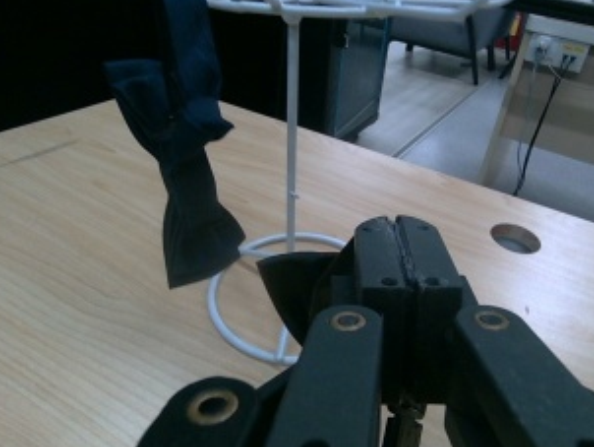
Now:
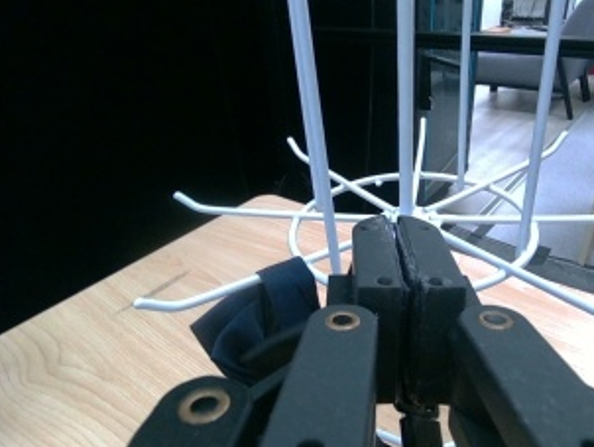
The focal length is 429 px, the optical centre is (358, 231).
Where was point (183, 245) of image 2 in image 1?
[73, 118]
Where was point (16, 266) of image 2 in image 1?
out of view
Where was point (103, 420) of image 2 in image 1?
out of view
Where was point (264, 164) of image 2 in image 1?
hidden
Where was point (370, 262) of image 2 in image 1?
on the gripper
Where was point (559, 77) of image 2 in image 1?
[469, 44]
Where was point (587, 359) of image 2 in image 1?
[452, 221]
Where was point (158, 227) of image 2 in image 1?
hidden
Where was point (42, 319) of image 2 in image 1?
out of view
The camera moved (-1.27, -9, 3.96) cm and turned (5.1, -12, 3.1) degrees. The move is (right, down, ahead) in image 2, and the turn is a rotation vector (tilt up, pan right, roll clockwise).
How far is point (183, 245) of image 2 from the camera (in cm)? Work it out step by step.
Same point in image 1: (73, 118)
Lens distortion: small
Corrected for the turn = (73, 118) rotated by (-5.1, 12, -3.1) degrees = (188, 179)
Disparity in y = 179 - 245 = -66 px
Pixels from centre = 179 - 231 = -52 px
Depth = (focal length * move down - pixels from centre * move ahead) / disparity = (429 * (-9) - (-52) * 3.96) / (-66) = (-3861 - (-205.92)) / (-66) = -3655.08 / (-66) = 55.4 cm
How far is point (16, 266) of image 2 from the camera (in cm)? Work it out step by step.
Same point in image 1: out of view, so can't triangulate
Depth ~ 97.6 cm
